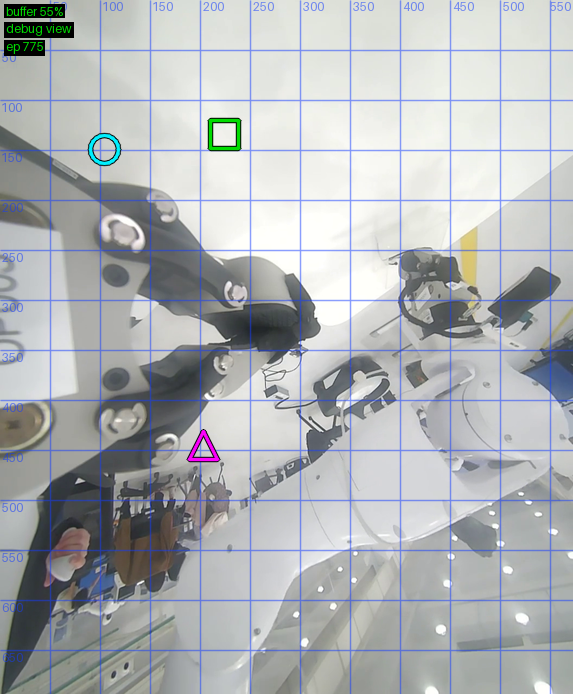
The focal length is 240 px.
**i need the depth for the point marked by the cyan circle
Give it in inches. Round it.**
about 8 inches

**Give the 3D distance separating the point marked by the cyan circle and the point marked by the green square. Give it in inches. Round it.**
about 4 inches

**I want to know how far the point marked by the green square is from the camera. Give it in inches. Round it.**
about 9 inches

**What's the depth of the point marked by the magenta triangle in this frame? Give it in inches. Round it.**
about 111 inches

